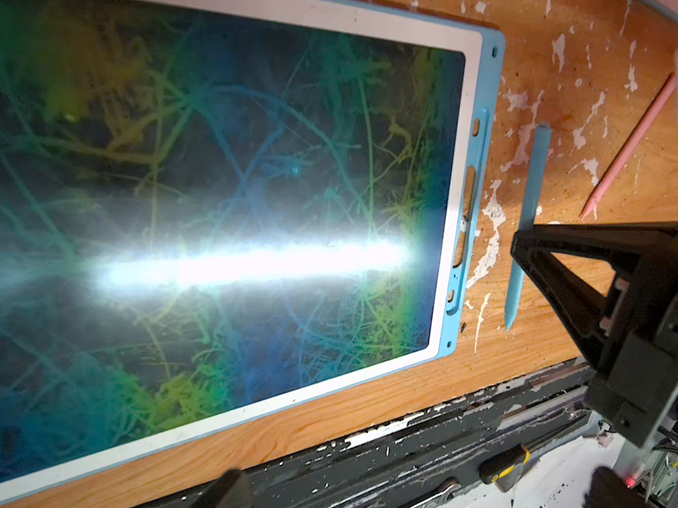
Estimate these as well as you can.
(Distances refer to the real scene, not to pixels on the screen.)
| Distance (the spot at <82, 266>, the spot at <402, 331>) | 15.7 centimetres |
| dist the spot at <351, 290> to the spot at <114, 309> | 10.3 centimetres |
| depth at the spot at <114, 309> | 17.3 centimetres |
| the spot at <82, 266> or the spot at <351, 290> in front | the spot at <82, 266> |
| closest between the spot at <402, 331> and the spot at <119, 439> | the spot at <119, 439> |
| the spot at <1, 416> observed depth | 17.4 centimetres |
